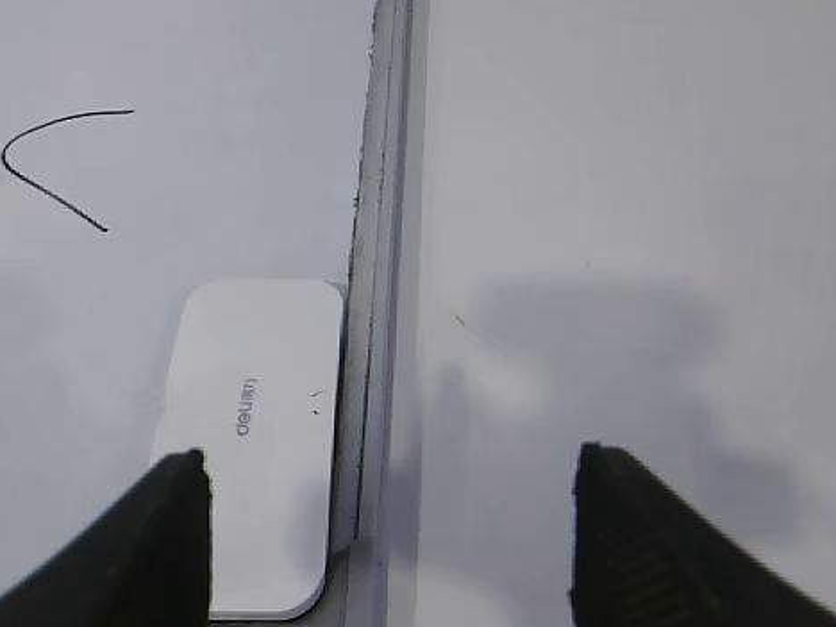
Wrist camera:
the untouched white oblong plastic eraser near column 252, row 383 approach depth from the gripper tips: 0.180m
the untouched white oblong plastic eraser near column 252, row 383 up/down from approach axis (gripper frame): down by 0.077m
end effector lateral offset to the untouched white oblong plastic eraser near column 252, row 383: left by 0.046m
